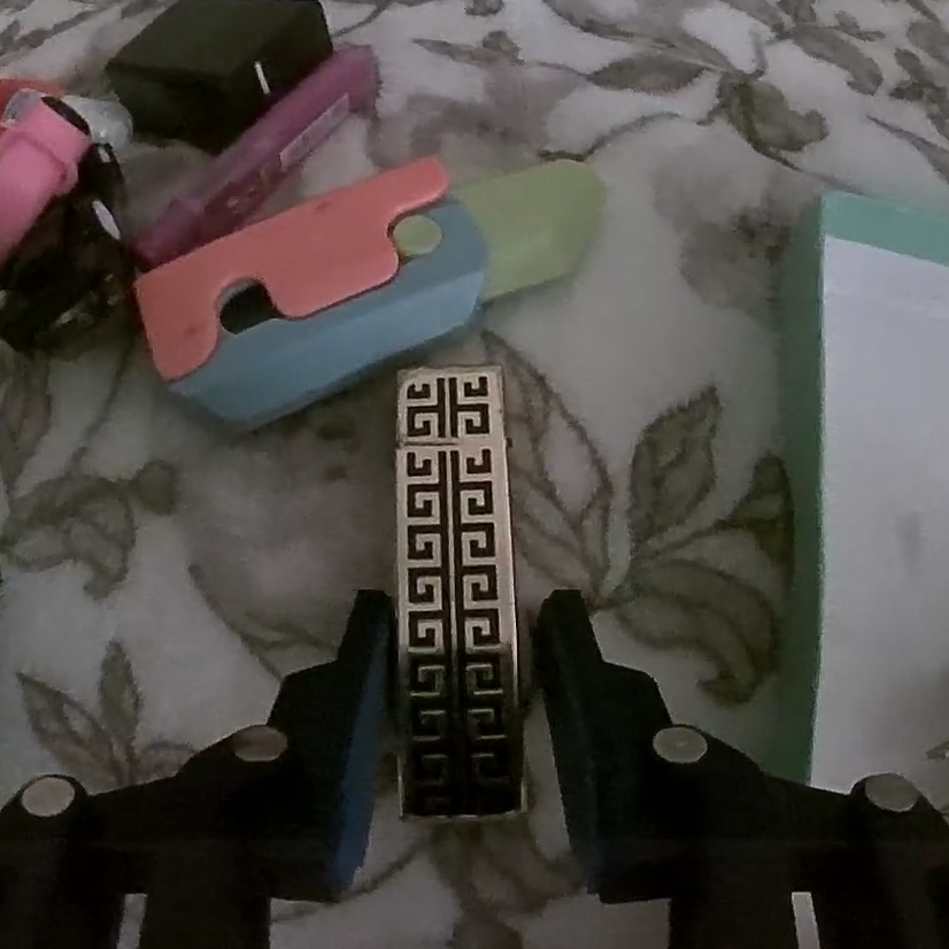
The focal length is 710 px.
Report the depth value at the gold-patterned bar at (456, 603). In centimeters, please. 11.2 cm
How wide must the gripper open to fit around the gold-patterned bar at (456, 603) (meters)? 0.019 m
